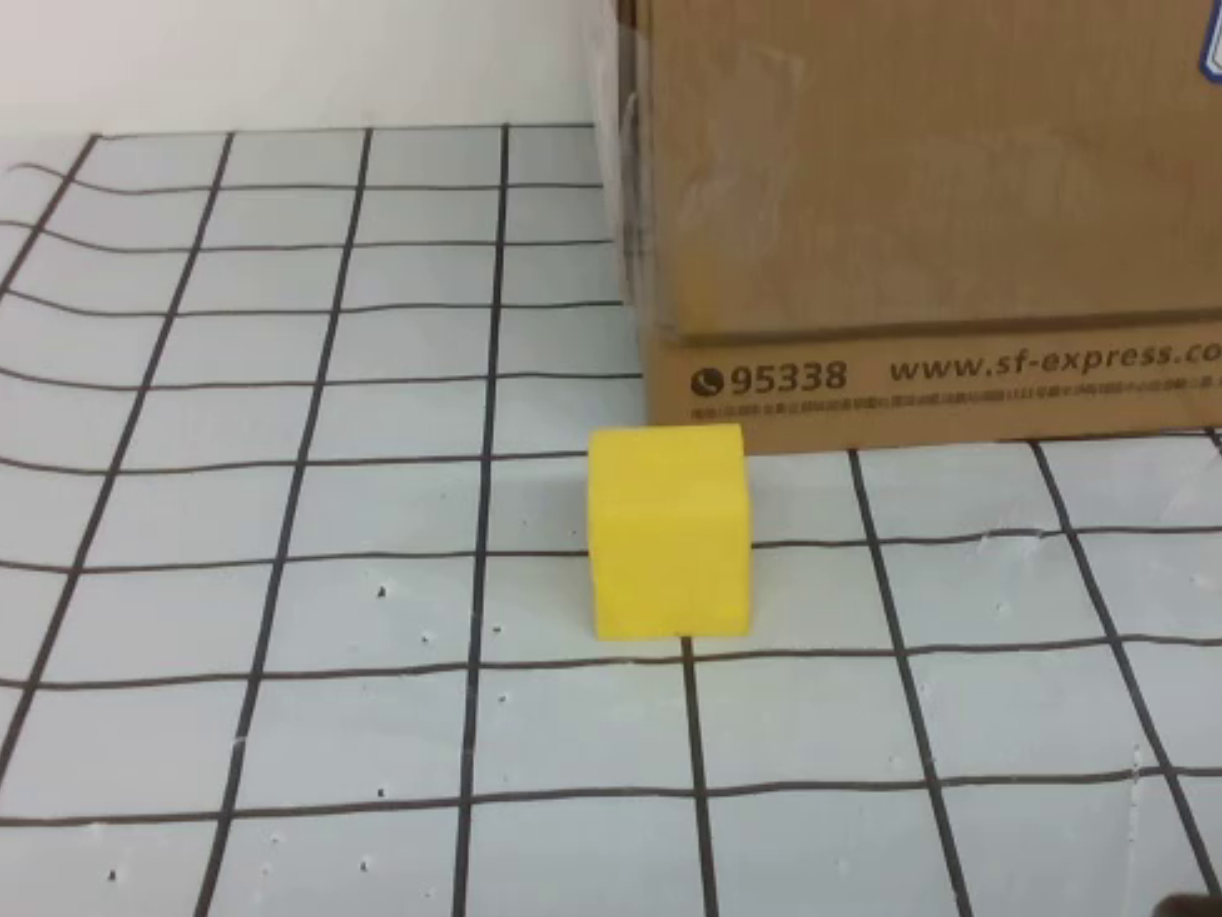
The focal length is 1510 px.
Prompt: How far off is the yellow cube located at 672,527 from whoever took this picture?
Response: The camera is 351 millimetres from the yellow cube located at 672,527.

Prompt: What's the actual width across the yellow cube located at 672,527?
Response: 37 millimetres, roughly.

